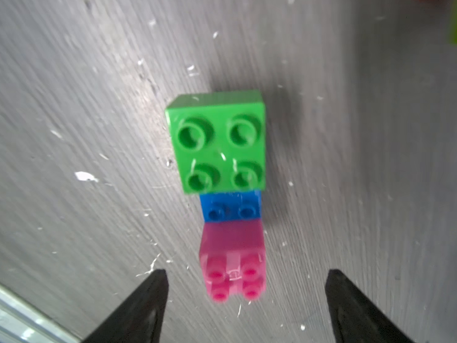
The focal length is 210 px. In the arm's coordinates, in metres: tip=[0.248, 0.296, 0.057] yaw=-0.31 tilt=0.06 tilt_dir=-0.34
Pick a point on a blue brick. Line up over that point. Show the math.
Blue brick: at (231, 210)
Where the gripper would land: (254, 276)
Gap right in the image ≈ -0.011 m
Gap up in the image ≈ 0.020 m
Image right, in the arm's axes = (cos(yaw), sin(yaw)) = (cos(-0.31), sin(-0.31)) = (0.952, -0.305)
Image up, in the arm's axes = (-sin(yaw), cos(yaw)) = (0.305, 0.952)
Move = gap right × image right + gap up × image up = -0.011 × (0.952, -0.305) + 0.020 × (0.305, 0.952) = (-0.004, 0.022) m
Goal = tip + move = (0.248, 0.296) + (-0.004, 0.022) = (0.244, 0.318) m
Distance to move = √((-0.004)² + 0.022²) = 0.022 m
Lined up before the move (within 0.02 m)? 0.022 ≥ 0.02, so no
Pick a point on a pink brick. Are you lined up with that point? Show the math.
Pink brick: at (232, 260)
Where the gripper would land: (254, 276)
Gap right in the image ≈ -0.010 m
Gap up in the image ≈ 0.007 m
Image right, in the arm's axes = (cos(yaw), sin(yaw)) = (cos(-0.31), sin(-0.31)) = (0.952, -0.305)
Image up, in the arm's axes = (-sin(yaw), cos(yaw)) = (0.305, 0.952)
Move = gap right × image right + gap up × image up = -0.010 × (0.952, -0.305) + 0.007 × (0.305, 0.952) = (-0.007, 0.010) m
Goal = tip + move = (0.248, 0.296) + (-0.007, 0.010) = (0.241, 0.306) m
Distance to move = √((-0.007)² + 0.010²) = 0.012 m
Lined up (within 0.02 m)? 0.012 < 0.02, so yes
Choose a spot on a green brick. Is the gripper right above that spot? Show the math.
Green brick: at (220, 141)
Where the gripper would land: (254, 276)
Gap right in the image ≈ -0.011 m
Gap up in the image ≈ 0.061 m
Image right, in the arm's axes = (cos(yaw), sin(yaw)) = (cos(-0.31), sin(-0.31)) = (0.952, -0.305)
Image up, in the arm's axes = (-sin(yaw), cos(yaw)) = (0.305, 0.952)
Move = gap right × image right + gap up × image up = -0.011 × (0.952, -0.305) + 0.061 × (0.305, 0.952) = (0.008, 0.061) m
Goal = tip + move = (0.248, 0.296) + (0.008, 0.061) = (0.256, 0.357) m
Distance to move = √(0.008² + 0.061²) = 0.062 m
Lined up (within 0.02 m)? 0.062 ≥ 0.02, so no
